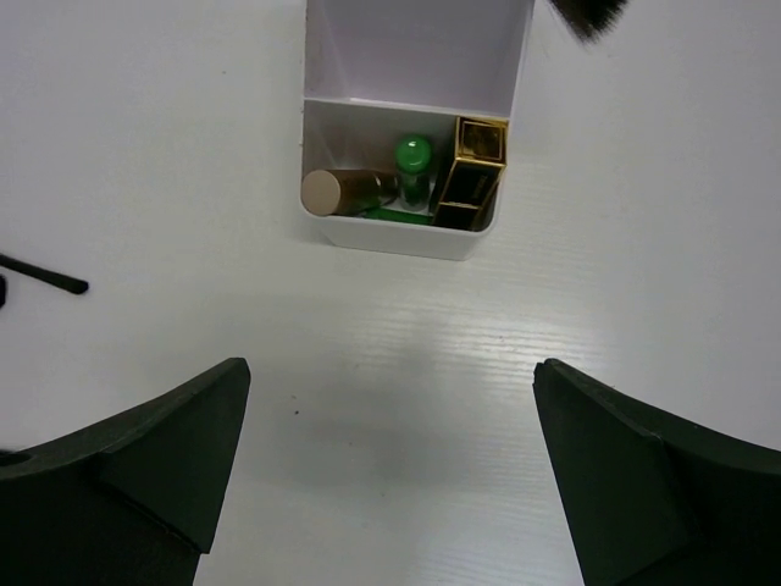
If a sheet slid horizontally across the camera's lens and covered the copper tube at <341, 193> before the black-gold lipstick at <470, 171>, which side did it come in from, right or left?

left

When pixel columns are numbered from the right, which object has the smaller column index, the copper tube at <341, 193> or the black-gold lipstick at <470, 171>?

the black-gold lipstick

